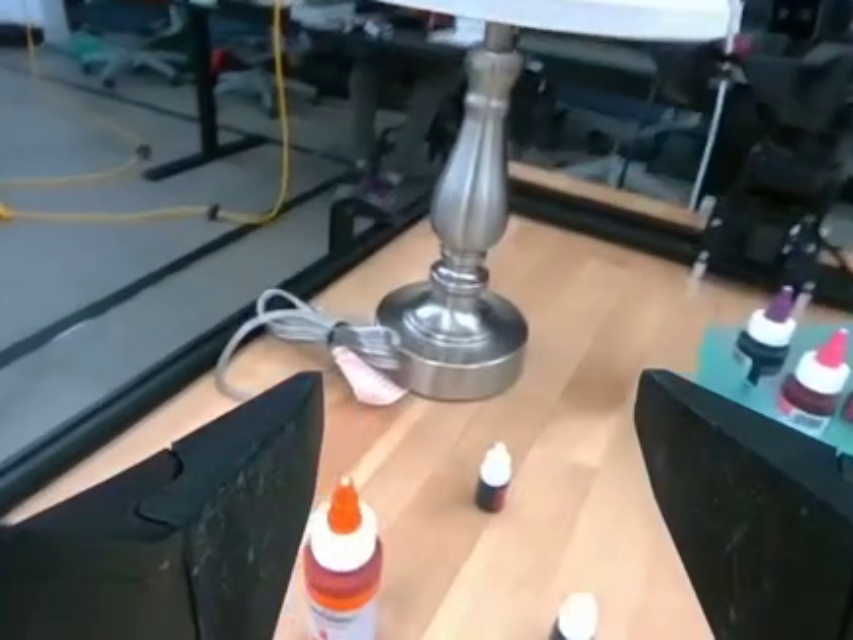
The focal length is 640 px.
Query: Next target the tiny bottle at [497, 463]: what gripper-frame move gets the fingertips there?
Result: right by 3.2 centimetres, then down by 17.4 centimetres, then forward by 23.2 centimetres
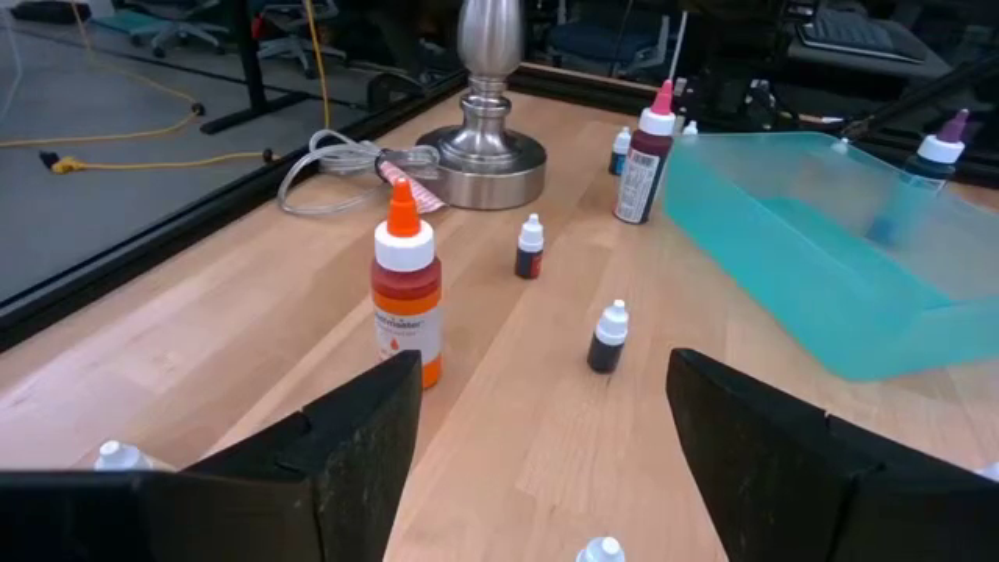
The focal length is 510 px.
Query: Next target the pink-topped bottle at [650, 147]: what gripper-frame move gets the fingertips there?
Result: right by 10.8 centimetres, then up by 2.2 centimetres, then forward by 33.0 centimetres
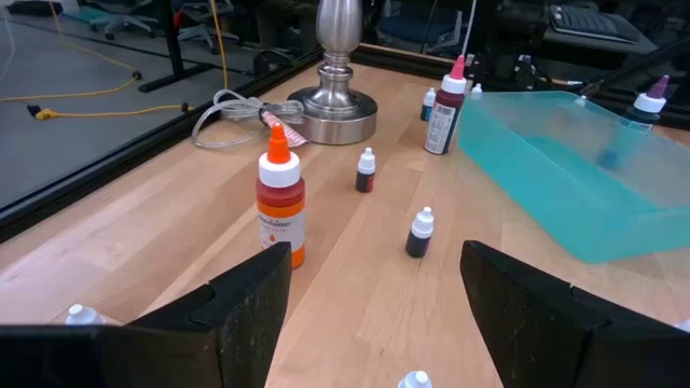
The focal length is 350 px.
Query: Next target the pink-topped bottle at [449, 101]: what gripper-frame move gets the fingertips there?
Result: right by 10.8 centimetres, then up by 2.2 centimetres, then forward by 33.0 centimetres
